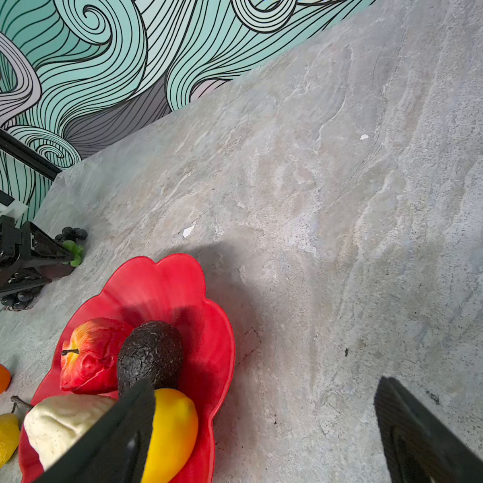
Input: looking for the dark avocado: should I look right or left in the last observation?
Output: Left.
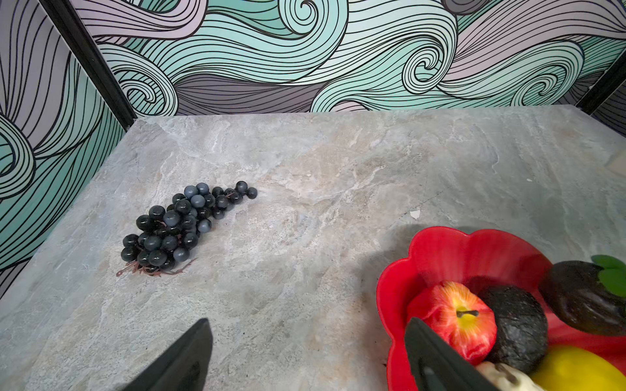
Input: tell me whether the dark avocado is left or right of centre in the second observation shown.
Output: Right.
